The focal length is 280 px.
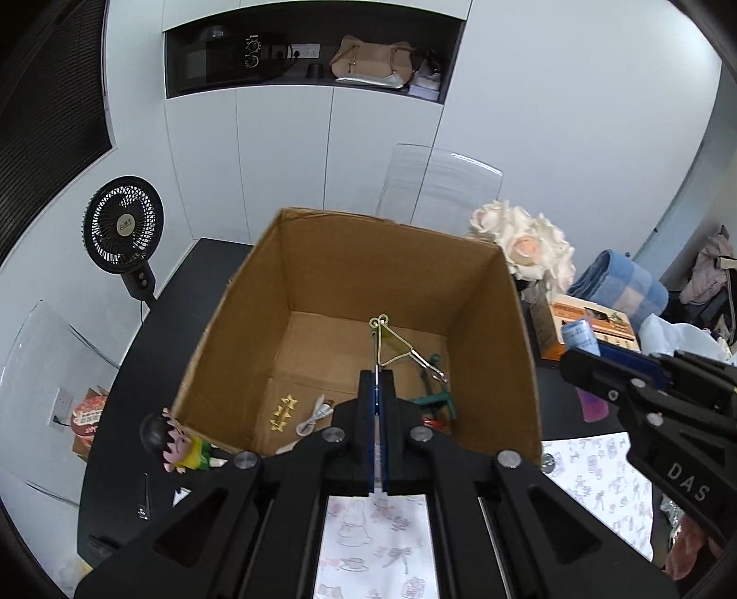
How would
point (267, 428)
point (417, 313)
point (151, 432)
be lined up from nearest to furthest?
1. point (151, 432)
2. point (267, 428)
3. point (417, 313)

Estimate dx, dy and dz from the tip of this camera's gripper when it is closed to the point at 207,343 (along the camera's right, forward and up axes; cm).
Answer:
(-13.9, 7.3, 0.3)

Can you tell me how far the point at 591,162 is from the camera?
0.894 metres

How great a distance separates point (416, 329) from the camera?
490mm

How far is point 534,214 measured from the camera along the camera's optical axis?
3.879 ft

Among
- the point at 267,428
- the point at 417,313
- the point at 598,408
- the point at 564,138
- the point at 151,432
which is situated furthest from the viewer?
the point at 564,138

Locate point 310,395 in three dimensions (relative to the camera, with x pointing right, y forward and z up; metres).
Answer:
(-0.096, 0.392, -0.134)

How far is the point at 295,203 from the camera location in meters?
1.280

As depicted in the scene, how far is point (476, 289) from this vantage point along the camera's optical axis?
0.394 meters

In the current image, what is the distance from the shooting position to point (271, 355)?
0.406 meters

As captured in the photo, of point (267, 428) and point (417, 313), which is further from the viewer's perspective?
point (417, 313)

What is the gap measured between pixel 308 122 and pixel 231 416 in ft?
3.648

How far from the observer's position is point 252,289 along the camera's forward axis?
0.300 meters

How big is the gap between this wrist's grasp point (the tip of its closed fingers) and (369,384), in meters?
0.022

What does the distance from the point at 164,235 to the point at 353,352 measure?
1.427 m

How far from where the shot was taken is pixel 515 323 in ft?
0.909

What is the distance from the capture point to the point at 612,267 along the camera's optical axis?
0.668 m

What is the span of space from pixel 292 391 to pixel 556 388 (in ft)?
1.634

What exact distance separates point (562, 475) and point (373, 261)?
499 mm

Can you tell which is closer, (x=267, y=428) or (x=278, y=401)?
(x=267, y=428)

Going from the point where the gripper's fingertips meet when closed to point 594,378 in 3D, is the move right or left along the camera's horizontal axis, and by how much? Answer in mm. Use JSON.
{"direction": "right", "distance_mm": 99}

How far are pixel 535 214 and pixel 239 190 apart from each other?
1471mm

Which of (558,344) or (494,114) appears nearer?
(558,344)

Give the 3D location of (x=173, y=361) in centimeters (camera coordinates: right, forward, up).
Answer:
(-35.1, 39.4, -10.1)

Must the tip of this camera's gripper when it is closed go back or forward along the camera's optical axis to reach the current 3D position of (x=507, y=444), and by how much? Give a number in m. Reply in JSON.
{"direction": "forward", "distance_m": 0.104}

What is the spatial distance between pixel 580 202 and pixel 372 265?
130.9 cm

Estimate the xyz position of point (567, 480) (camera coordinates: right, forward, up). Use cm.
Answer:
(34.9, 34.9, -32.0)
